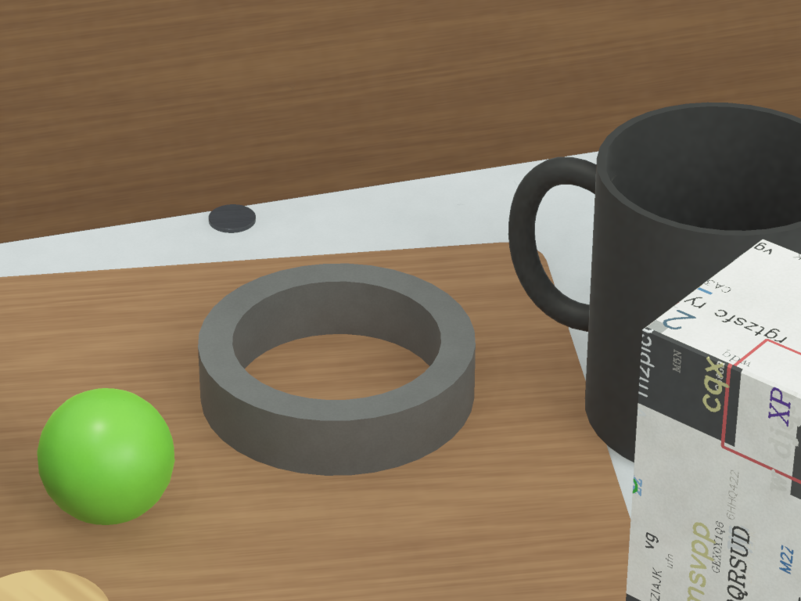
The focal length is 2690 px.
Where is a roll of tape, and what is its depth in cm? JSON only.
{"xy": [336, 423], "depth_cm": 93.7}
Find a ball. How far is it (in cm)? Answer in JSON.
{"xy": [105, 456], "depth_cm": 89.6}
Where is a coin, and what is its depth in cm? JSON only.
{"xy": [231, 218], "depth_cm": 109.2}
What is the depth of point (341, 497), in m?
0.94
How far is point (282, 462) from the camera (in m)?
0.95
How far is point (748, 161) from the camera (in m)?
0.97
